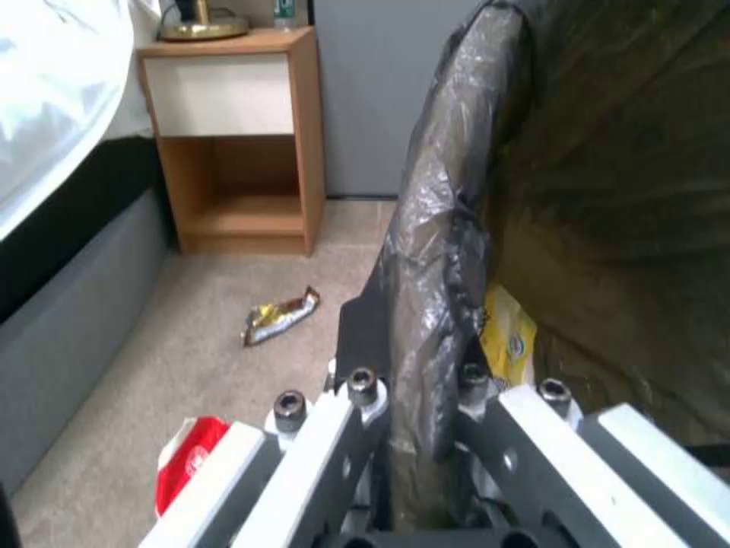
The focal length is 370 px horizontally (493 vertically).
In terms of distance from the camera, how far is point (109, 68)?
27.47 inches

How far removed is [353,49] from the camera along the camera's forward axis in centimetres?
112.5

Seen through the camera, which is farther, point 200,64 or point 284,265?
point 284,265

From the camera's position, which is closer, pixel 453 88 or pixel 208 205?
pixel 453 88

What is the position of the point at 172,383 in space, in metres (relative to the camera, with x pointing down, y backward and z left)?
(0.163, -0.751, 0.390)

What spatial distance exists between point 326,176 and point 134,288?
25.99 inches

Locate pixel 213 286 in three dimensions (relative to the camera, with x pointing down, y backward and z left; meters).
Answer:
(0.018, -0.978, 0.400)

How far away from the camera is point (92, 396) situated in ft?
2.391

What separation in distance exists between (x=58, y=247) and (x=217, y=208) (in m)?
0.492

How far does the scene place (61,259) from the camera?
0.704 metres

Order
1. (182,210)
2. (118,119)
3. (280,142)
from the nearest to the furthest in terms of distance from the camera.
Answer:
(118,119) → (182,210) → (280,142)

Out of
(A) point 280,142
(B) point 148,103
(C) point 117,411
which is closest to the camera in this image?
(C) point 117,411

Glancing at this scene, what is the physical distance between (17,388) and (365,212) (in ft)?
3.024

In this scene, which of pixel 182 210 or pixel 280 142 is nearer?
pixel 182 210

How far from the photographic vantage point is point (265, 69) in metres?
0.859

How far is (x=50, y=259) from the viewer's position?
0.677 metres

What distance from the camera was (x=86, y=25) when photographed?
0.668 metres

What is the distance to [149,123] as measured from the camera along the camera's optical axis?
917mm

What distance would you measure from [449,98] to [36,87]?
2.390ft

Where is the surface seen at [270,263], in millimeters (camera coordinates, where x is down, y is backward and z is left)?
(-29, -1050, 267)

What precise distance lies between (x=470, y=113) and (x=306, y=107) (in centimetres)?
95.0

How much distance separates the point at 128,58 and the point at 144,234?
1.100 feet

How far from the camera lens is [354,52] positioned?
112.7 centimetres
